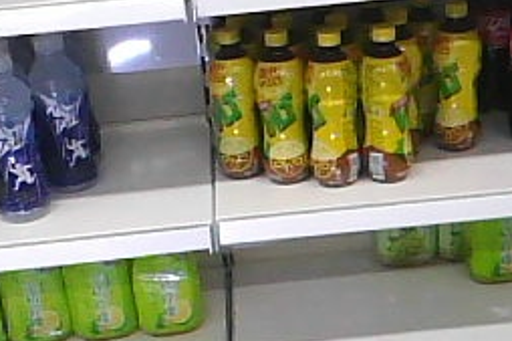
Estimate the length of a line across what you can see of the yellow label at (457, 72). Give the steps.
Real size ≈ 12.5 cm
Endpoints: (457, 35), (457, 126)
Apparent size = 126 - 35 = 91 px
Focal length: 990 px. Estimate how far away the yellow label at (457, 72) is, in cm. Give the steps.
Distance from the camera = focal length × real size / apparent size = 990 × 12.5 / 91 = 136.0 cm
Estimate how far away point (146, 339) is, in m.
1.482
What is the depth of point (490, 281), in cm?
151.6
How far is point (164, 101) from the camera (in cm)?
155.9
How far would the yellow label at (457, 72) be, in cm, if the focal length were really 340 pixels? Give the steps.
Distance from the camera = focal length × real size / apparent size = 340 × 12.5 / 91 = 46.7 cm
